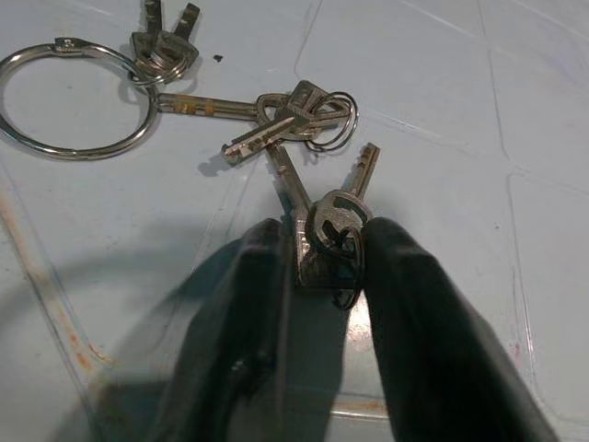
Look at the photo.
Question: Measure the straight-line distance from pixel x=548, y=25 to pixel x=447, y=297. Measure in mm.
Answer: 329

Question: Check: pixel x=447, y=297 nearer than 30 millimeters to camera? (Y/N)
Answer: N

Question: Tell me the distance from the viewpoint to pixel x=262, y=183. Measure in mm.
Answer: 118

Question: Depth of pixel x=548, y=25 from the viewer (mm)?
Answer: 295

Question: Depth check: which is nearer the camera, pixel x=382, y=129 or pixel x=216, y=95?
Answer: pixel x=216, y=95

Question: What's the z-distance of pixel x=347, y=141 from the camera (mm)?
Answer: 138

Question: From where this photo was taken, how far away is pixel x=331, y=364 (mm)?
Answer: 96

Question: what's the real distance pixel x=262, y=183 to pixel x=347, y=141
Measure in mm.
Answer: 40

